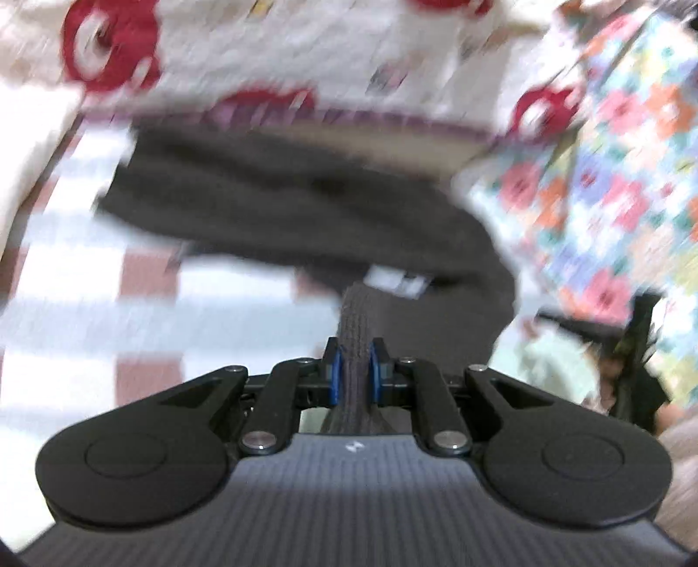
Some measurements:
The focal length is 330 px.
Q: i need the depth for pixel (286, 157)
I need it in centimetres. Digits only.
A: 48.0
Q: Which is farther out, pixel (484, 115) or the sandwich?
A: not visible
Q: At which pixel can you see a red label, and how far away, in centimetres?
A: no red label in this image
